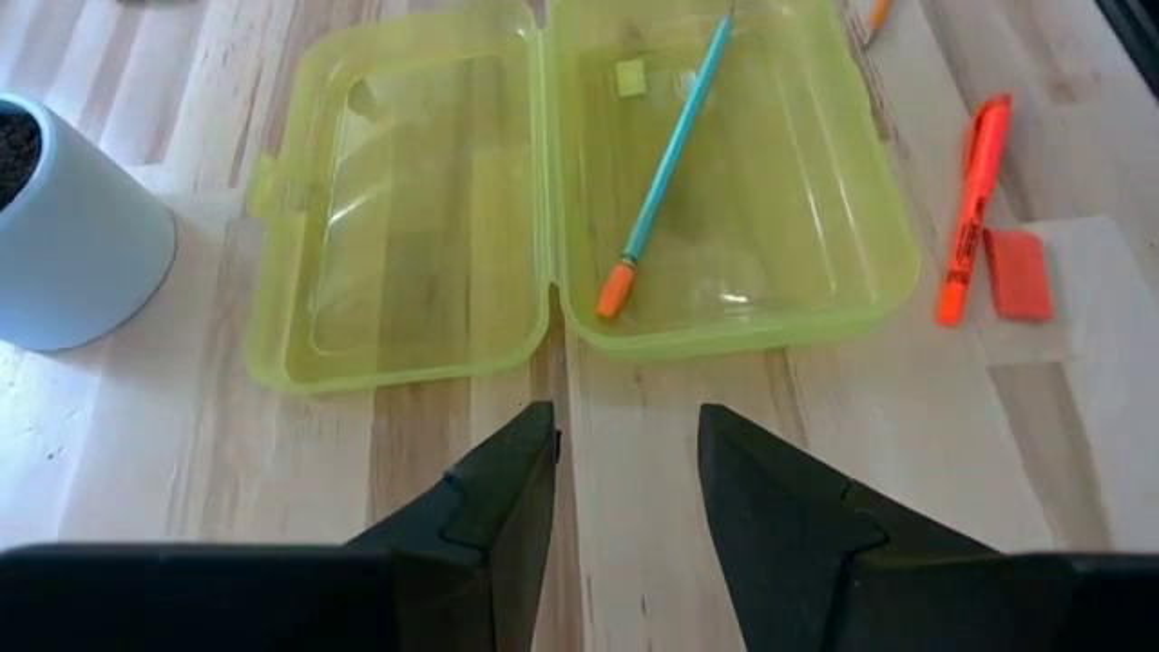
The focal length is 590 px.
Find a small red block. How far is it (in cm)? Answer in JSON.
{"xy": [1020, 272], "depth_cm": 26.2}
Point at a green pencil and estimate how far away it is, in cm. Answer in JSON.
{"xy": [661, 172], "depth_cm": 29.2}
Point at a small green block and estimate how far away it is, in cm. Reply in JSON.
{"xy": [631, 76], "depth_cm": 32.8}
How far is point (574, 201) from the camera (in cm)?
29.8
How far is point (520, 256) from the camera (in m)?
0.29
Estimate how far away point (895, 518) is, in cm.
6.5
